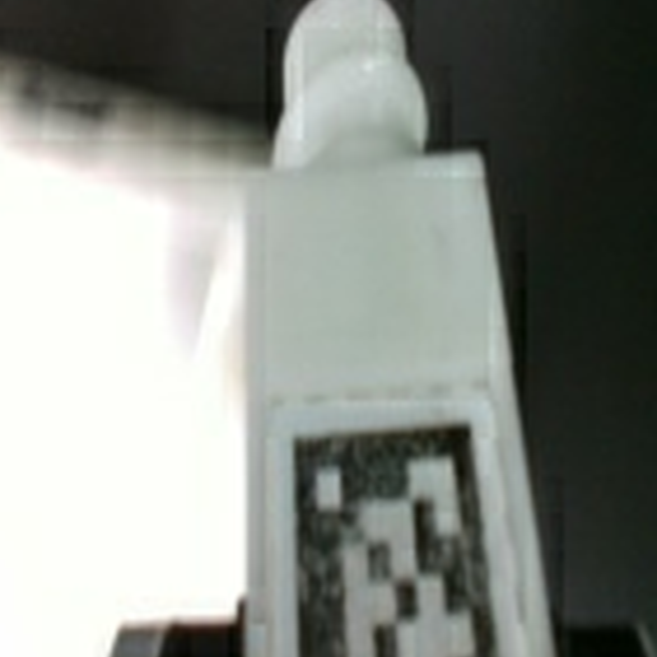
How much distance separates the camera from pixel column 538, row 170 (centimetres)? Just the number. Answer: 22.4
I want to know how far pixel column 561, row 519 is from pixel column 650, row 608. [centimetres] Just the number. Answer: 4.1
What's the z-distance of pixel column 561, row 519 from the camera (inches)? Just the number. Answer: 9.9
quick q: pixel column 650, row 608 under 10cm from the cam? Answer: No.
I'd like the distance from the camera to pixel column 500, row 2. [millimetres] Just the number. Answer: 212
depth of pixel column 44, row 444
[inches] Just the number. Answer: 9.2
